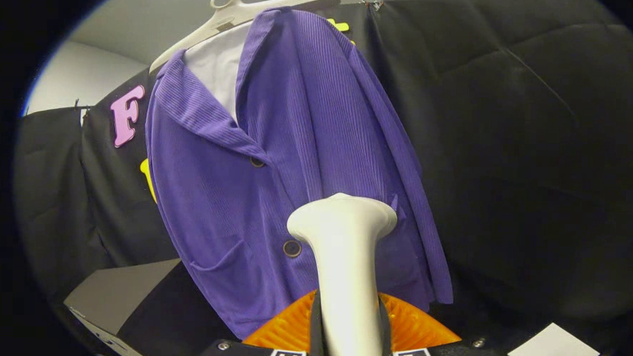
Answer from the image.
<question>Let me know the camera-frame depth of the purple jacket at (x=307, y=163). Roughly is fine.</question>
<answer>10 inches</answer>
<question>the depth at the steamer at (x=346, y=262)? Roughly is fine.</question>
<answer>5 inches</answer>
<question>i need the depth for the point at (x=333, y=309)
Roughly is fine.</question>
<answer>4 inches</answer>
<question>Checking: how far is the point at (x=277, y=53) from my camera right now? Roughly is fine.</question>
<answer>10 inches</answer>
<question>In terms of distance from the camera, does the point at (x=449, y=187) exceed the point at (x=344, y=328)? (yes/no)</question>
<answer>yes</answer>
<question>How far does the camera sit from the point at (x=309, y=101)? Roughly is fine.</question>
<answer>11 inches</answer>
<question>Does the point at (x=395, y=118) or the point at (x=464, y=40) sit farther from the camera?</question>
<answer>the point at (x=464, y=40)</answer>
